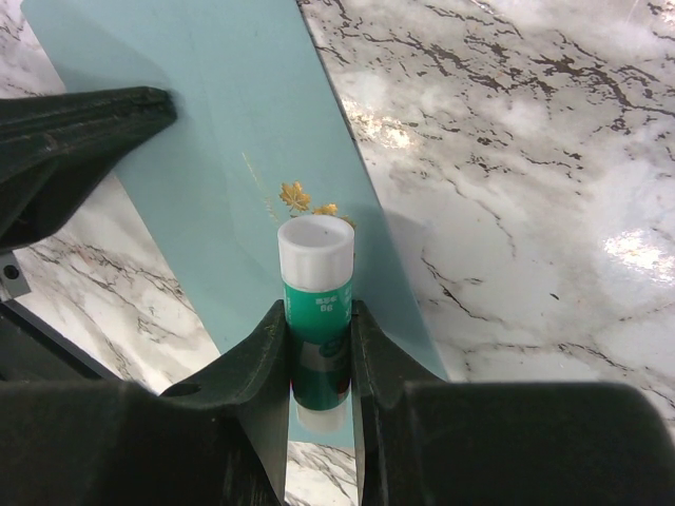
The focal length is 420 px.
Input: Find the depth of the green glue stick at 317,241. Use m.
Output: It's roughly 0.102 m from the lens.
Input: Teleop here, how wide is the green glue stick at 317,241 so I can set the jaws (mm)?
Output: 17 mm
